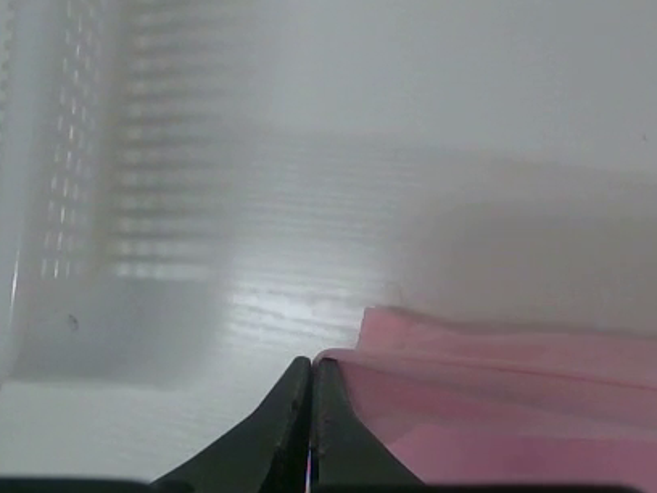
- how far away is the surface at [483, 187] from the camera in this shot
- about 0.273 metres
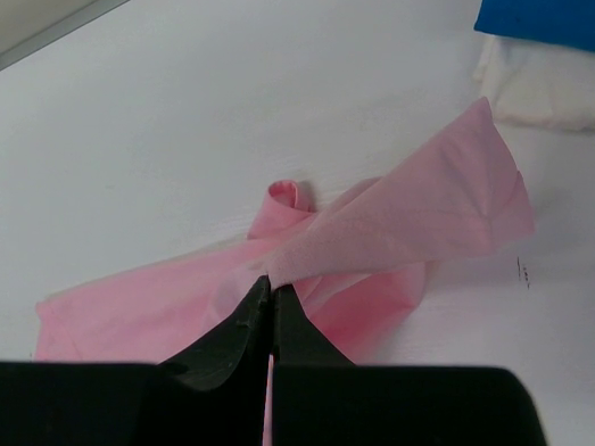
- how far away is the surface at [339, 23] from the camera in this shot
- about 0.391 metres
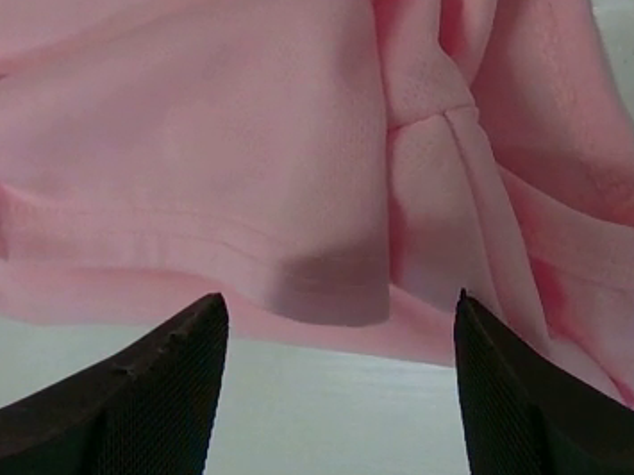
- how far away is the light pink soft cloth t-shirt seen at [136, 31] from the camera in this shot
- about 0.197 metres
